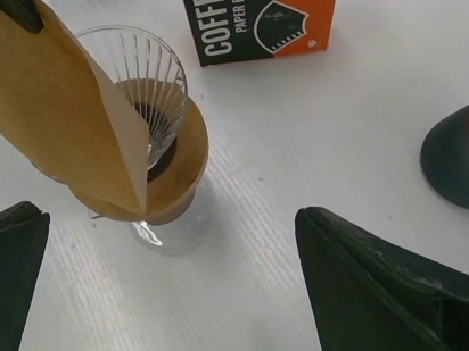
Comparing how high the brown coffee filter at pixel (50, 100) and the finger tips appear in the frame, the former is higher.
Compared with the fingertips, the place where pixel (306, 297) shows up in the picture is lower.
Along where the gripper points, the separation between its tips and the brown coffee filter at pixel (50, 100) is 2.4 inches.
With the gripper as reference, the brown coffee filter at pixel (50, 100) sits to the left.
